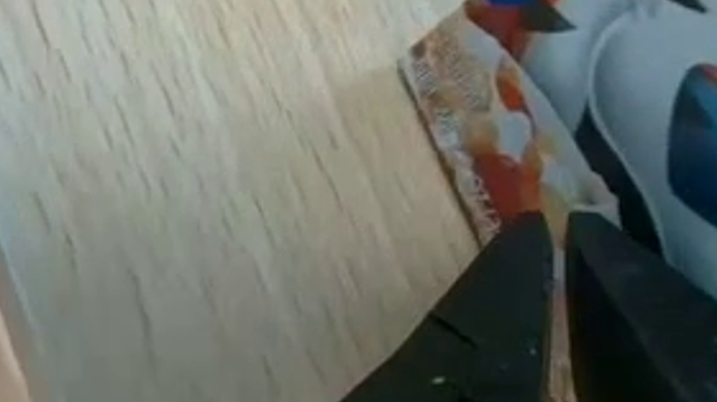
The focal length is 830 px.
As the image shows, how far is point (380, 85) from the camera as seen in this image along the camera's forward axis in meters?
0.127

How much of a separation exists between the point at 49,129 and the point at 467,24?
0.181 feet

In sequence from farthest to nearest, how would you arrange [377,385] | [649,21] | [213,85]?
[213,85], [649,21], [377,385]

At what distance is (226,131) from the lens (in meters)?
0.113

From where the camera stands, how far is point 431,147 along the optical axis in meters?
0.128

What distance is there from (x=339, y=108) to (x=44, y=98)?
3.9 cm

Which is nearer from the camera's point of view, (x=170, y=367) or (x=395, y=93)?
(x=170, y=367)

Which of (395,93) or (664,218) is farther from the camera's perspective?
(395,93)

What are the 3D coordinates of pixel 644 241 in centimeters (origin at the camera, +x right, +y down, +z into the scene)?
(3.5, 0.5, 9.8)

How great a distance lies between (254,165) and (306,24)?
0.98 inches

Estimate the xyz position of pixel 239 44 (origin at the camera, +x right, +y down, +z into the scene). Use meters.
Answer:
(-0.016, -0.022, 0.118)

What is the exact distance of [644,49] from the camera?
0.093 m

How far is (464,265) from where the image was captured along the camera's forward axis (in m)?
0.124

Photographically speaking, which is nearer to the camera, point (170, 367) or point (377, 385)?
point (377, 385)

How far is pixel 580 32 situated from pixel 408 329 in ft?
0.152

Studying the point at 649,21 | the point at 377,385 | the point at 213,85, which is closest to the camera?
the point at 377,385

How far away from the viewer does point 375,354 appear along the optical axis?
0.369 feet

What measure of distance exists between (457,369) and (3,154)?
0.196 ft

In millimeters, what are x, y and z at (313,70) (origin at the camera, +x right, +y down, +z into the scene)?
(-6, -19, 122)

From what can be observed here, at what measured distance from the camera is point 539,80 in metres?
0.107

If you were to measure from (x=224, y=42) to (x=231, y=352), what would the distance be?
0.137 ft

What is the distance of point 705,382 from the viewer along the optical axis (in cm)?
6.2

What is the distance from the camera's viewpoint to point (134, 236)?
10.3cm
